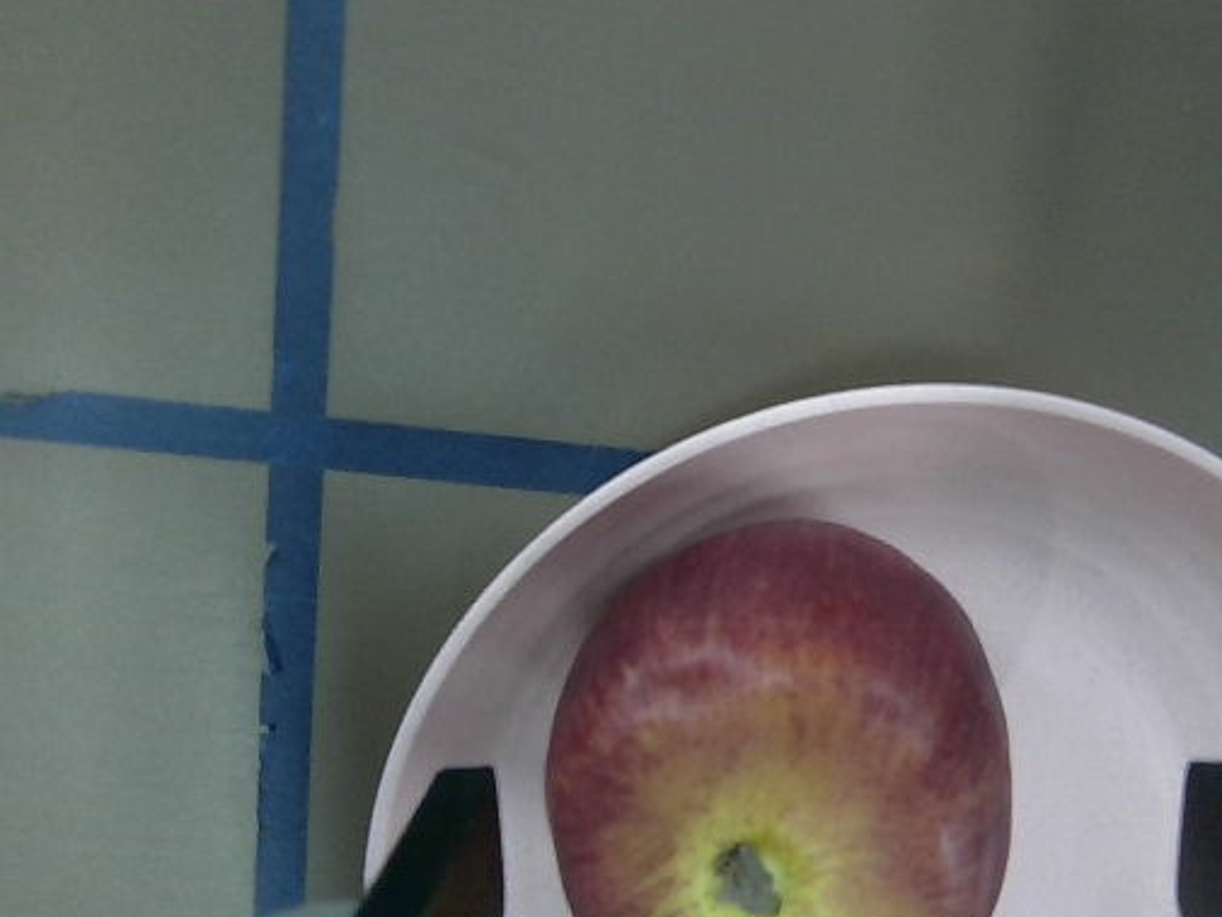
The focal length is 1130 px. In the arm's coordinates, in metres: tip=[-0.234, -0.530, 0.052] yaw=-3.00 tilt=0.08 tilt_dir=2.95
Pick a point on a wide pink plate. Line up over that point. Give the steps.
Wide pink plate: at (1162, 618)
Where the gripper would land: (837, 797)
Offset right in the picture: about 0.069 m
Offset up in the picture: about 0.006 m
Picture right, in the arm's axes = (cos(yaw), sin(yaw)) = (cos(-3.00), sin(-3.00)) = (-0.990, -0.141)
Picture up, in the arm's axes = (-sin(yaw), cos(yaw)) = (0.141, -0.990)
Move = offset right * picture right + offset up * picture up = 0.069 * (-0.990, -0.141) + 0.006 * (0.141, -0.990) = (-0.067, -0.016) m
New position = tip + move = (-0.234, -0.530) + (-0.067, -0.016) = (-0.301, -0.546) m
Distance to move = sqrt((-0.067)^2 + (-0.016)^2) = 0.069 m
Lined up to begin with (within 0.02 m)? 0.069 >= 0.02, so no
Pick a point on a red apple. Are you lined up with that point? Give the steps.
Red apple: at (780, 751)
Where the gripper would land: (837, 797)
Offset right in the picture: about -0.009 m
Offset up in the picture: about 0.009 m
Picture right, in the arm's axes = (cos(yaw), sin(yaw)) = (cos(-3.00), sin(-3.00)) = (-0.990, -0.141)
Picture up, in the arm's axes = (-sin(yaw), cos(yaw)) = (0.141, -0.990)
Move = offset right * picture right + offset up * picture up = -0.009 * (-0.990, -0.141) + 0.009 * (0.141, -0.990) = (0.010, -0.008) m
New position = tip + move = (-0.234, -0.530) + (0.010, -0.008) = (-0.224, -0.538) m
Distance to move = sqrt(0.010^2 + (-0.008)^2) = 0.013 m
Lined up (within 0.02 m)? 0.013 < 0.02, so yes
